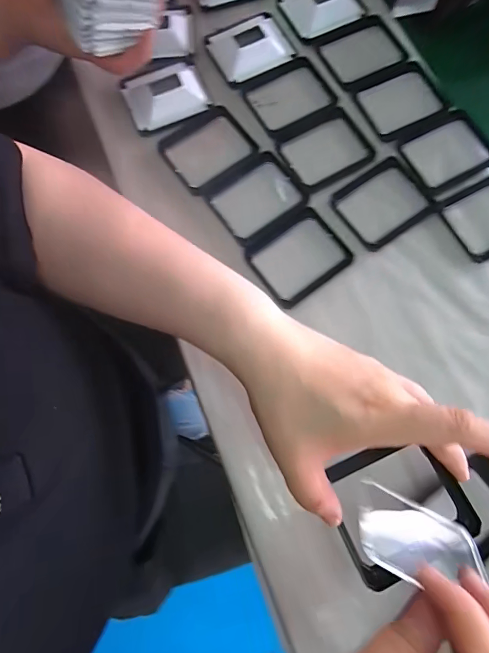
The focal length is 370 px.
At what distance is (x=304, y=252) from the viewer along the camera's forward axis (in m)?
0.328

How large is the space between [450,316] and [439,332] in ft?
0.061

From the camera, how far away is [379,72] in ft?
1.248

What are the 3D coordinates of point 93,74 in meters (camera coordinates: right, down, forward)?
(-0.157, -0.261, 0.379)

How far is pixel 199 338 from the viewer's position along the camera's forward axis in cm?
21.2

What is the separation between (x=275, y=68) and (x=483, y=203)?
246 millimetres

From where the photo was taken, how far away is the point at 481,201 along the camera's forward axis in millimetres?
345

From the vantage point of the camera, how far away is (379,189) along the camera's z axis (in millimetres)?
345

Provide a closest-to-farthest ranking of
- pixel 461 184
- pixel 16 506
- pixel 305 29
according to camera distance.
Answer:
1. pixel 16 506
2. pixel 461 184
3. pixel 305 29

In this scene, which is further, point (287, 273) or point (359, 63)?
point (359, 63)

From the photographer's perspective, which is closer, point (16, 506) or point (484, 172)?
point (16, 506)

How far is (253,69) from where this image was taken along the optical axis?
0.373m

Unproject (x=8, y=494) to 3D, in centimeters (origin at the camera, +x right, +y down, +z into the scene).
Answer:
(-10.7, 7.6, 16.6)

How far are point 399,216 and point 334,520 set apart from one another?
0.872ft

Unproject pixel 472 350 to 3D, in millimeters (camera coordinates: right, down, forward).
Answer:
(194, 20, 311)

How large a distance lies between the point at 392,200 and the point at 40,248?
11.67 inches

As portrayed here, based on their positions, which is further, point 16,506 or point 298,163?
point 298,163

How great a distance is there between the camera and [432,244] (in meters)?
0.331

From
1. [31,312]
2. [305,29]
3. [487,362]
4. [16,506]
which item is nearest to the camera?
[16,506]

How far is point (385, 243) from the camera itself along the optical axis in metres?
0.332

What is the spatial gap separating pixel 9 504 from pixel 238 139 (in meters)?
0.340

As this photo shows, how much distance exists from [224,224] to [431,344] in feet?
0.686

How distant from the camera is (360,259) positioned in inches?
12.75
